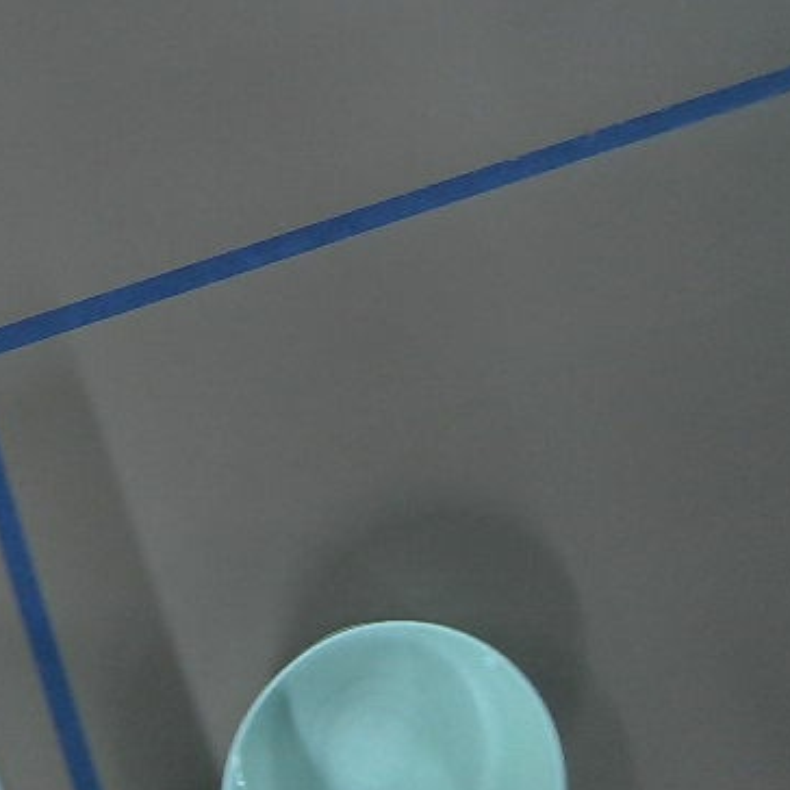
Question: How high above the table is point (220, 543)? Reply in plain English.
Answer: Point (220, 543) is 0 millimeters above the table.

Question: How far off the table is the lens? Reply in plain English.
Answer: The camera is 397 millimeters above the table.

